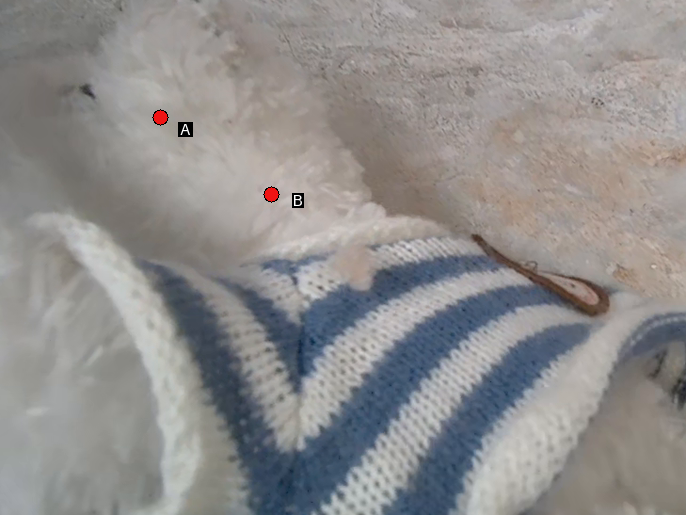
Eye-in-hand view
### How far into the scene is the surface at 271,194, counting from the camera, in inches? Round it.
I'd estimate 6 inches.

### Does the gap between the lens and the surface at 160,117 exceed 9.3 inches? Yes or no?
No.

